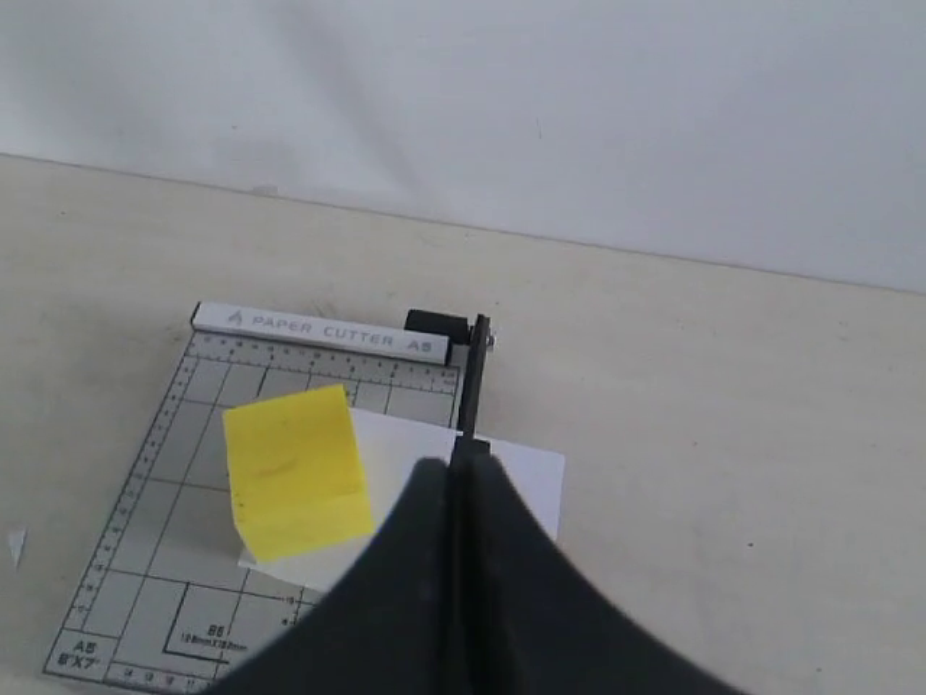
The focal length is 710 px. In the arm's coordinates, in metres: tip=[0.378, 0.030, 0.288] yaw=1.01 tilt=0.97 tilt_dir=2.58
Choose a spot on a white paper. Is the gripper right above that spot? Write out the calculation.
White paper: at (391, 442)
Where the gripper would land: below the picture
Error right in the picture ~ -0.033 m
Error up in the picture ~ 0.137 m
Picture right, in the arm's axes = (cos(yaw), sin(yaw)) = (cos(1.01), sin(1.01)) = (0.532, 0.847)
Picture up, in the arm's axes = (-sin(yaw), cos(yaw)) = (-0.847, 0.532)
Move = error right * picture right + error up * picture up = -0.033 * (0.532, 0.847) + 0.137 * (-0.847, 0.532) = (-0.134, 0.045) m
New position = tip + move = (0.378, 0.030) + (-0.134, 0.045) = (0.244, 0.075) m
Distance to move = sqrt((-0.134)**2 + 0.045**2) = 0.141 m
Lined up (within 0.02 m)? 0.141 >= 0.02, so no
